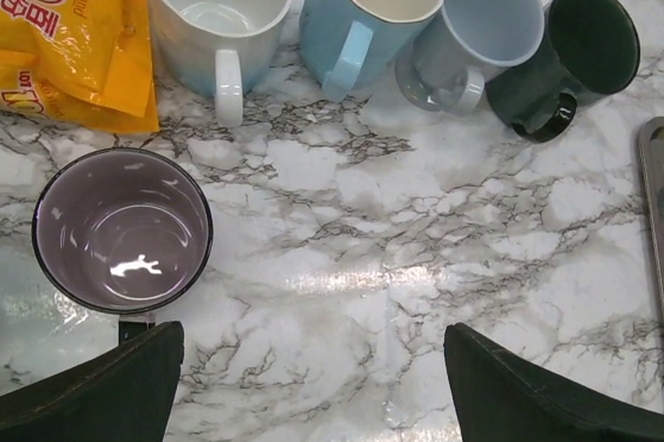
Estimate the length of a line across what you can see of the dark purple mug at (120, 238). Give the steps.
Physical span: about 8.9 cm
Endpoints: (108, 313), (136, 149)
Span in pixels = sqrt((136 - 108)^2 + (313 - 149)^2) = 166 px
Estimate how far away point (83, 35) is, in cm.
27.4
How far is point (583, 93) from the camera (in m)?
0.352
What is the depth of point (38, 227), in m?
0.232
